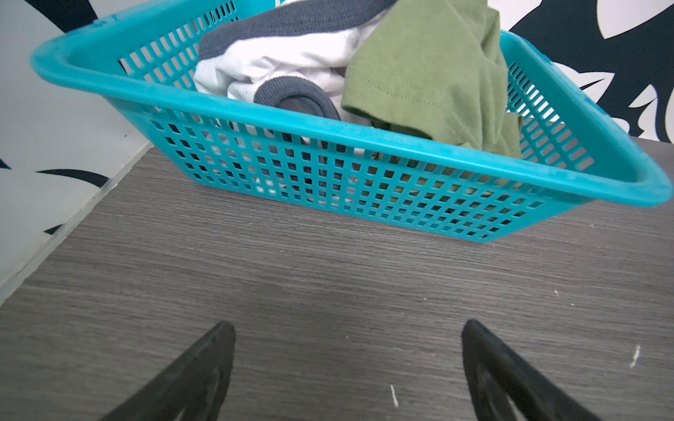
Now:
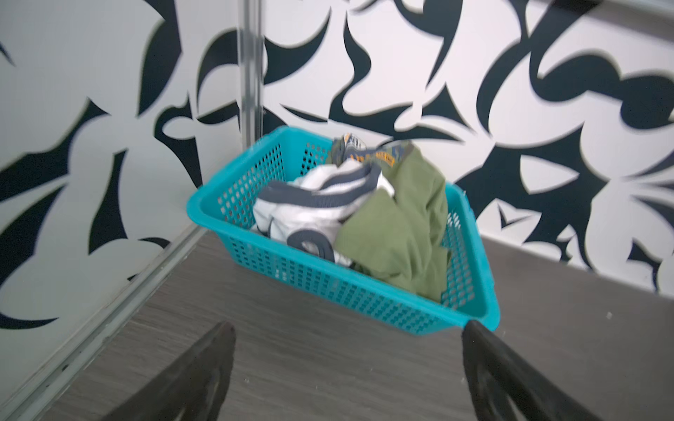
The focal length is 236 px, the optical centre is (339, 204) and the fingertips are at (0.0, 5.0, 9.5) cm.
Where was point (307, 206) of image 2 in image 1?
[281, 33]
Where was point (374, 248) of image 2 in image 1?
[422, 91]
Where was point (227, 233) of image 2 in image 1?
[131, 93]
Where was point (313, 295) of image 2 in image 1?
[321, 211]
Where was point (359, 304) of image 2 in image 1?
[400, 203]
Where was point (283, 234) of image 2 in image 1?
[246, 98]
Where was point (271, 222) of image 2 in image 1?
[226, 92]
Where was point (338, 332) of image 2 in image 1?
[367, 256]
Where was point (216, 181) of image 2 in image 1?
[108, 27]
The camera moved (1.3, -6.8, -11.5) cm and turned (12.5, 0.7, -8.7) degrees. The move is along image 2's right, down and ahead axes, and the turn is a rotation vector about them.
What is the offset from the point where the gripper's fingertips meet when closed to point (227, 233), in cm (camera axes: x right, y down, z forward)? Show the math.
In image 1: (131, 93)
Lens distortion: small
Corrected for the turn = (131, 93) rotated by (-12.5, -0.7, 8.7) degrees = (158, 123)
Disparity in y = 123 - 233 = -110 px
Pixels from centre = 123 - 204 = -81 px
Depth = (focal length × move down - pixels from centre × move ahead) / disparity = (236 × (-6.8) - (-81) × (-11.5)) / (-110) = (-1604.8 - 931.5) / (-110) = -2536.3 / (-110) = 23.1 cm
Right of the camera ≈ -11.0 cm
Down from the camera ≈ 2.6 cm
Offset = (right, down, depth) - fingertips = (-11.0, 2.6, 23.1) - (0.0, 5.0, 9.5) = (-11.0, -2.4, 13.6) cm
Would the fingertips close on that exact spot? no
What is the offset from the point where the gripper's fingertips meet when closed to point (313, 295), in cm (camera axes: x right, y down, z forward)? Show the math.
In image 1: (321, 211)
Lens distortion: small, but non-square pixels can throw off triangulation
Depth by eye ≈ 32.5 cm
Right of the camera ≈ -3.6 cm
Down from the camera ≈ 11.7 cm
Offset = (right, down, depth) - fingertips = (-3.6, 11.7, 32.5) - (0.0, 5.0, 9.5) = (-3.6, 6.7, 23.0) cm
Would the fingertips close on that exact spot? no
